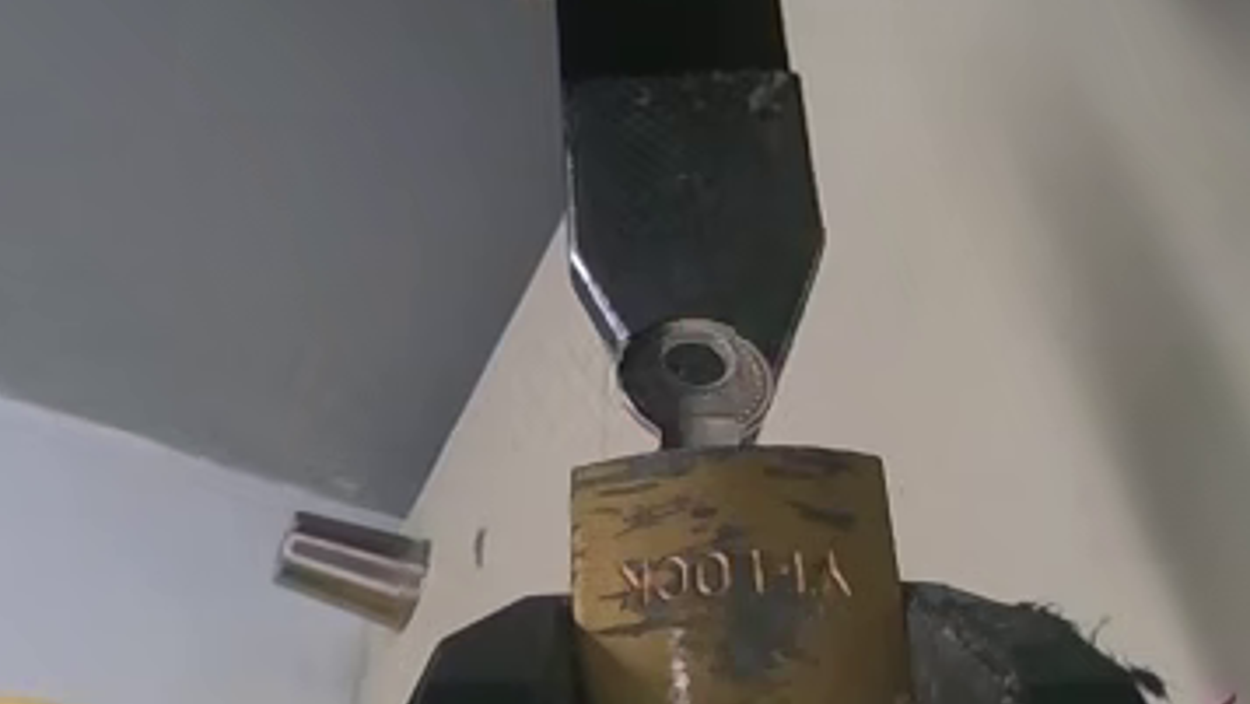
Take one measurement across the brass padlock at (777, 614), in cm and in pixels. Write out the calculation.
True size ≈ 2.3 cm
Endpoints: (578, 627), (900, 607)
Apparent size = √((900 - 578)² + (627 - 607)²) = 323 px
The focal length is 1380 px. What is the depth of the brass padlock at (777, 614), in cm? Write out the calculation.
Distance = focal length × true size / apparent size = 1380 × 2.3 / 323 = 9.8 cm
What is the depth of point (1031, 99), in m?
0.276
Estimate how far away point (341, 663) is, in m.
0.876
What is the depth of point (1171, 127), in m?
0.229
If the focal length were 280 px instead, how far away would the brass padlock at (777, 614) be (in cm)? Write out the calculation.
Distance = focal length × true size / apparent size = 280 × 2.3 / 323 = 2.0 cm
